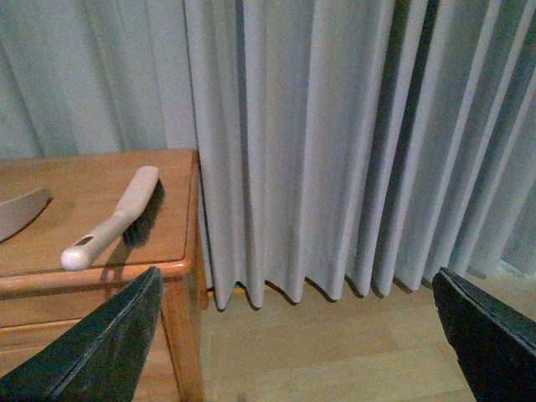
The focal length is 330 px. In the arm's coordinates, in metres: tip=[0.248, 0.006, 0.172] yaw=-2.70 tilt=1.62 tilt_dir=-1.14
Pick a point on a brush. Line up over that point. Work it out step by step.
Brush: at (125, 213)
Going straight down, the gripper lands: below the picture
Offset right in the picture: about -0.183 m
Offset up in the picture: about 0.272 m
Picture right, in the arm's axes = (cos(yaw), sin(yaw)) = (cos(-2.70), sin(-2.70)) = (-0.904, -0.427)
Picture up, in the arm's axes = (-sin(yaw), cos(yaw)) = (0.427, -0.904)
Move = offset right * picture right + offset up * picture up = -0.183 * (-0.904, -0.427) + 0.272 * (0.427, -0.904) = (0.282, -0.168) m
New position = tip + move = (0.248, 0.006) + (0.282, -0.168) = (0.530, -0.162) m
Distance to move = sqrt(0.282^2 + (-0.168)^2) = 0.328 m
Lined up before moving (within 0.02 m)? 0.328 >= 0.02, so no
